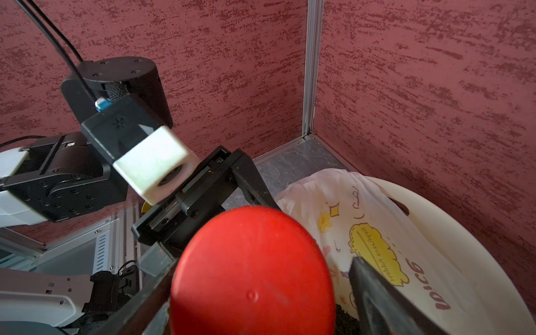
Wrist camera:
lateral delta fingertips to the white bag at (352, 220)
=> It comes to 14.0 centimeters to the right.
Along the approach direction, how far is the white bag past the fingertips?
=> 17.3 centimeters in the pointing direction.
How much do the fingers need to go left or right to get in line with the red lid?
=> Around 0.5 centimeters to the left.
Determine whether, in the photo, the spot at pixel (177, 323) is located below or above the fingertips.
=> In the photo, the spot at pixel (177, 323) is below the fingertips.
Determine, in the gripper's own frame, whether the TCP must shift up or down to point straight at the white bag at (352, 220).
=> Go down.
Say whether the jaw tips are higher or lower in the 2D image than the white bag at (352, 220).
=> In the 2D image, the jaw tips appear lower than the white bag at (352, 220).
